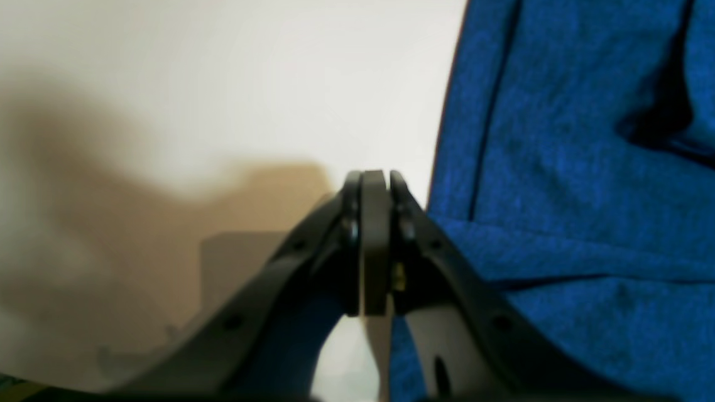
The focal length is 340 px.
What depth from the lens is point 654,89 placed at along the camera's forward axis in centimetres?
12.6

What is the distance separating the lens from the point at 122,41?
0.16 m

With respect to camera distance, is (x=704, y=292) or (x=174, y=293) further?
(x=174, y=293)

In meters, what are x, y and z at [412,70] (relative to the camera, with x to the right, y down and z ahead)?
(0.022, -0.052, 0.136)

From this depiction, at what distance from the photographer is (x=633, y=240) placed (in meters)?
0.13

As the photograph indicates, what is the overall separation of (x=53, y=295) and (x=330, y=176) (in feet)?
0.51

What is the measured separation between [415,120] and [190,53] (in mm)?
101

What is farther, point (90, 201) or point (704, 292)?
point (90, 201)

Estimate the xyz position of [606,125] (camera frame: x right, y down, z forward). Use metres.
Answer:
(0.096, -0.029, 0.128)

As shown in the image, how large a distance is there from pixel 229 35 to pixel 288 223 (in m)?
0.08

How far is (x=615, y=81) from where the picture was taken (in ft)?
0.41

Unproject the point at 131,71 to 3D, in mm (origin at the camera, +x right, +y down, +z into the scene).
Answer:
(-100, -57, 156)

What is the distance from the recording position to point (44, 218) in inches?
6.77

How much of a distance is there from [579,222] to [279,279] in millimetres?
116

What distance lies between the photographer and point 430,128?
137 millimetres

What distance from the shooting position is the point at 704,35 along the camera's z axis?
11.9cm

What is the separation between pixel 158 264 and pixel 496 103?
0.544 ft

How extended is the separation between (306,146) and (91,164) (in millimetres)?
105

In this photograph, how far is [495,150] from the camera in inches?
5.29

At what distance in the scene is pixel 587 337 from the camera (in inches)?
5.15
